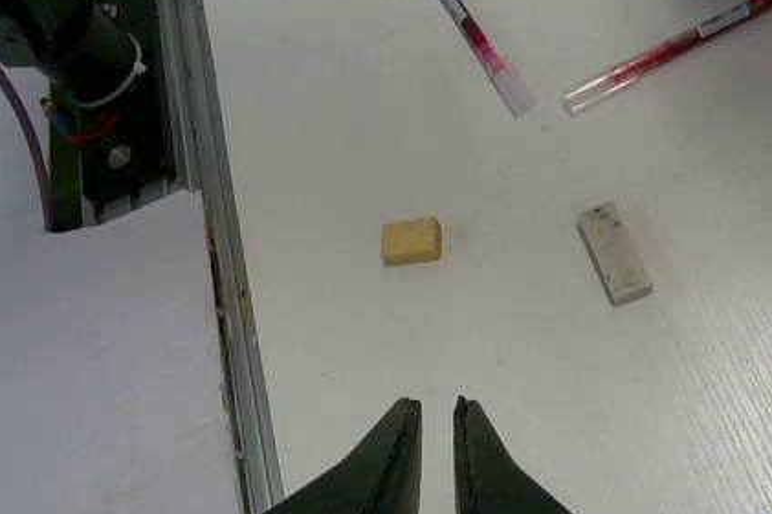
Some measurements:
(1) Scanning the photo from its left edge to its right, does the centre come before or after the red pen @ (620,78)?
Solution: before
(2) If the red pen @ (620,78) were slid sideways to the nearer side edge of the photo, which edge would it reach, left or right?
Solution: right
